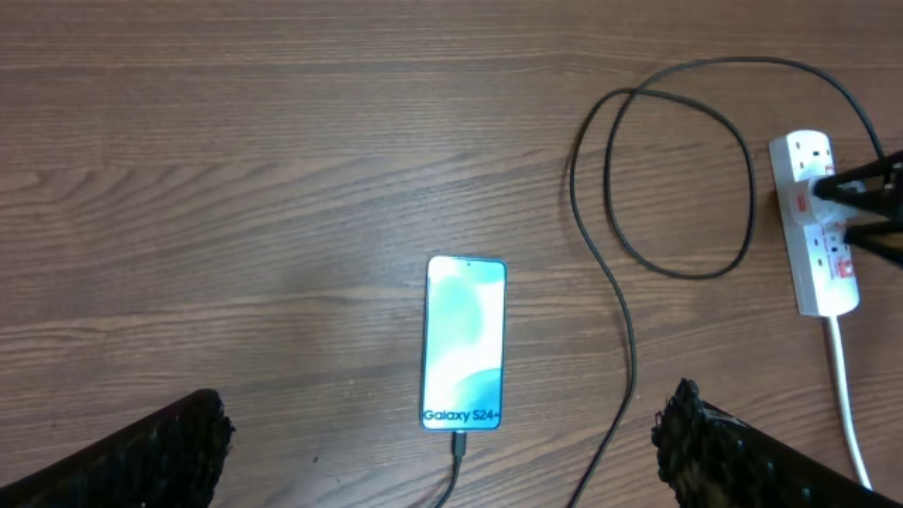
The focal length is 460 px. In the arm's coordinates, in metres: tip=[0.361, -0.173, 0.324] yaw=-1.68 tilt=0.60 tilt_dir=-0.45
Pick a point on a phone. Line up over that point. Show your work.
Phone: pixel (466, 280)
Going straight down, the gripper lands at: (367, 328)
Error right in the picture ≈ 0.090 m
Error up in the picture ≈ 0.045 m
Picture right, in the arm's axes = (cos(yaw), sin(yaw)) = (cos(-1.68), sin(-1.68)) = (-0.109, -0.994)
Picture up, in the arm's axes = (-sin(yaw), cos(yaw)) = (0.994, -0.109)
Move = error right × picture right + error up × picture up = 0.090 × (-0.109, -0.994) + 0.045 × (0.994, -0.109) = (0.035, -0.094) m
Target = tip + move = (0.361, -0.173) + (0.035, -0.094) = (0.396, -0.267) m
Length of the move = √(0.035² + (-0.094)²) = 0.100 m
Already lined up (within 0.02 m)? 0.100 ≥ 0.02, so no
